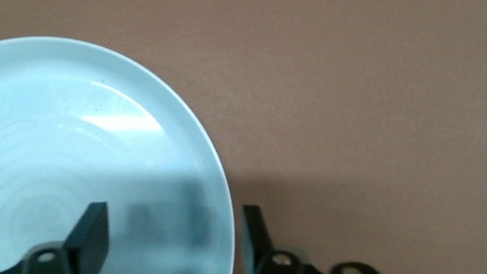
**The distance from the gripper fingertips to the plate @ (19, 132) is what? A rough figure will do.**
About 4in

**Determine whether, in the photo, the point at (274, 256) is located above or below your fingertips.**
Below

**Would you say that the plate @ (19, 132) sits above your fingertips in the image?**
Yes

